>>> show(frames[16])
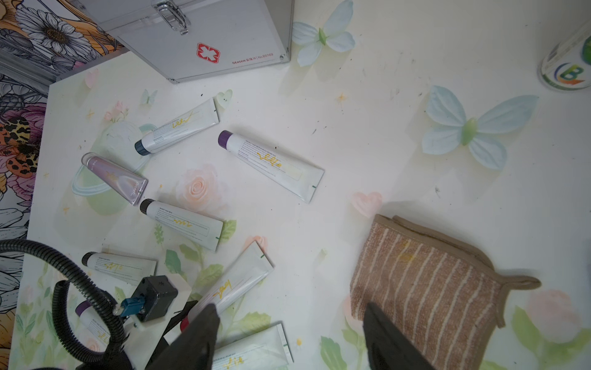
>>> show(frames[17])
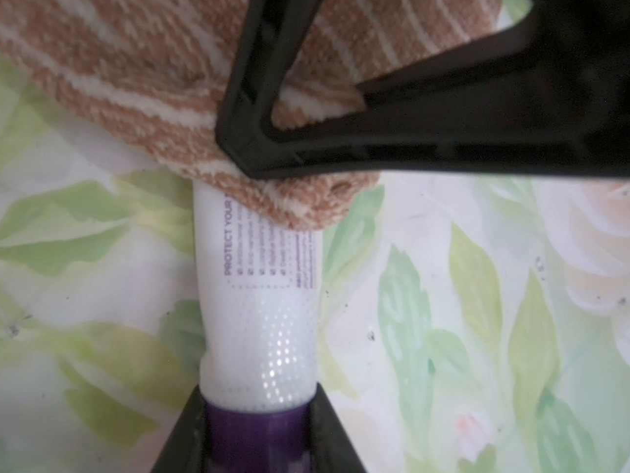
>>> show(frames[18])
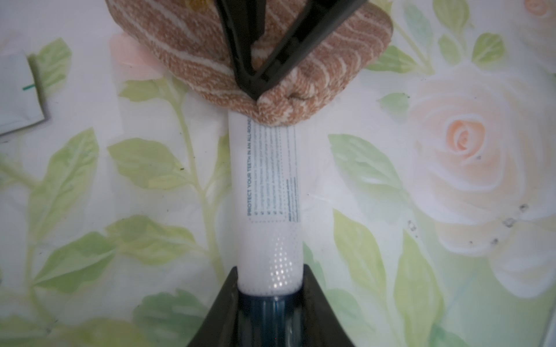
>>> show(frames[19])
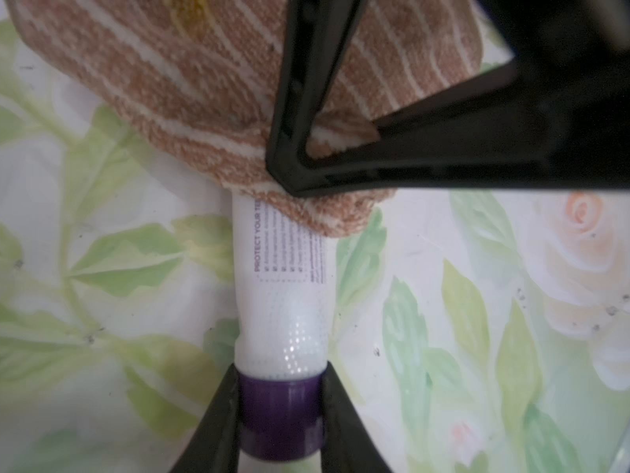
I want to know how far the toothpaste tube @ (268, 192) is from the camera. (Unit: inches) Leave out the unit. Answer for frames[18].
3.5
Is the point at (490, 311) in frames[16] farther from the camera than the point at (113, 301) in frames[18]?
yep
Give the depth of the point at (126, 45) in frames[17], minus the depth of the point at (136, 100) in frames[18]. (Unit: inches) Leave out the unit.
-1.7
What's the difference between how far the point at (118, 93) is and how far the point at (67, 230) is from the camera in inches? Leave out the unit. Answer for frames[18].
0.8
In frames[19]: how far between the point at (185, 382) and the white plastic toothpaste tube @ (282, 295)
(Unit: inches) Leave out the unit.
1.8
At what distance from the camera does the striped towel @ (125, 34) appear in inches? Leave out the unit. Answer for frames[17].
3.0
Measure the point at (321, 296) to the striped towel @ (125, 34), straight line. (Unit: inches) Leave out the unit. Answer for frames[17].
3.6
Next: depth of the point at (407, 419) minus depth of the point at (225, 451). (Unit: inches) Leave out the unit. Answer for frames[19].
1.8
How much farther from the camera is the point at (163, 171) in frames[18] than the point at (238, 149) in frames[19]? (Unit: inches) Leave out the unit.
1.1
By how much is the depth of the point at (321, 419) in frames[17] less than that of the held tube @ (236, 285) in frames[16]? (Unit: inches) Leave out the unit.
9.4
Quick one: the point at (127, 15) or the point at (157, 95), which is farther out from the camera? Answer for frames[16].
point at (157, 95)
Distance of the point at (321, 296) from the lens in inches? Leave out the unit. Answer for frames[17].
4.4
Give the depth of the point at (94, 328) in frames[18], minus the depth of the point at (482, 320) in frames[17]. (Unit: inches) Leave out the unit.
-1.9
